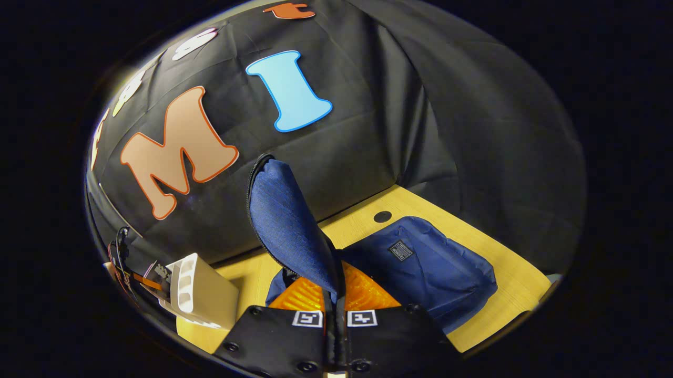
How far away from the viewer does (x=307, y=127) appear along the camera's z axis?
376mm

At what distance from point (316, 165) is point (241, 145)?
20.5cm

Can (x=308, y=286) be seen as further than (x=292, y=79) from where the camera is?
No

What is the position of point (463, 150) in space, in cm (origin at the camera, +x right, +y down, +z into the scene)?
(44.3, -17.3, 44.6)

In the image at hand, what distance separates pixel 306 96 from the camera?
334 millimetres

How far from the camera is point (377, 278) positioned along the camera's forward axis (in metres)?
0.237

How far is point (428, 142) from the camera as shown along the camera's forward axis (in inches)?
20.81

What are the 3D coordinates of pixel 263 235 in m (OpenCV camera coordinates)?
(-0.045, 0.029, 0.091)

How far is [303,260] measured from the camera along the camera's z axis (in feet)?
0.279

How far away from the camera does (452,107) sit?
0.390 metres

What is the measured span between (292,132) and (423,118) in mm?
451

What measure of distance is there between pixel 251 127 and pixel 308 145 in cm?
15.5

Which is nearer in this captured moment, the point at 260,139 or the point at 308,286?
the point at 308,286

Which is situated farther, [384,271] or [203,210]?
[203,210]

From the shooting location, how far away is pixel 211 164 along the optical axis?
319mm

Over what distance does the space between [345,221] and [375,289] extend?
17.43 inches

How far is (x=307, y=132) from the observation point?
1.250ft
